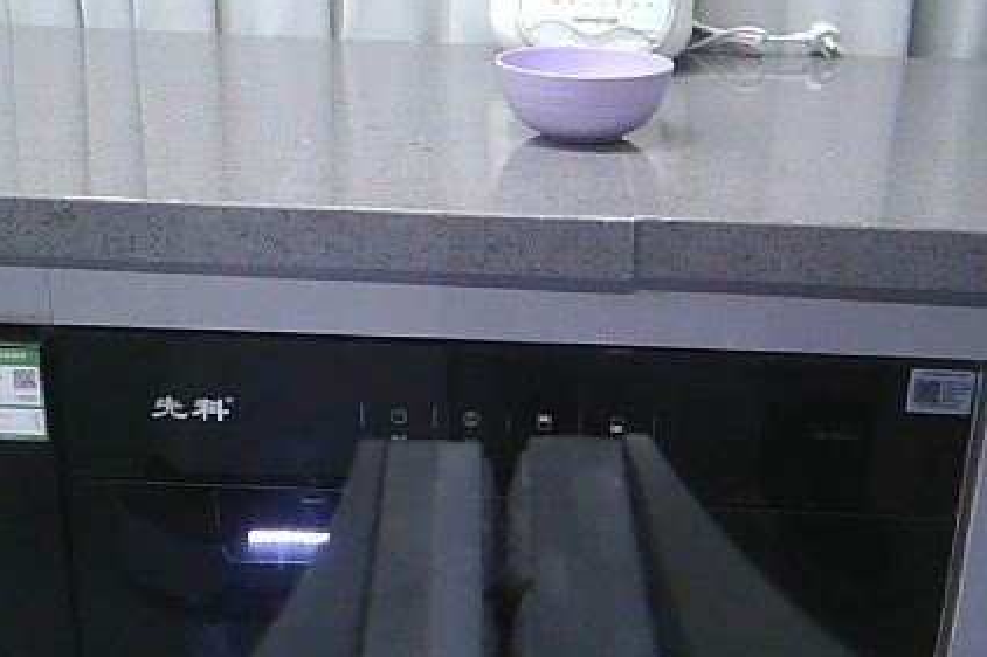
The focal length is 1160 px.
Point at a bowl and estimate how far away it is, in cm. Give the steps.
Location: (578, 94)
Opposite edges: (504, 94), (663, 94)
Apparent span = 663 − 504 = 159 px
True span ≈ 11.7 cm
Distance from the camera = focal length × true span ÷ apparent span = 1160 × 11.7 ÷ 159 = 85.4 cm
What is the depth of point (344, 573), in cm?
9.3
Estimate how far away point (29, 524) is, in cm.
79.0
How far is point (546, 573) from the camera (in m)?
0.093
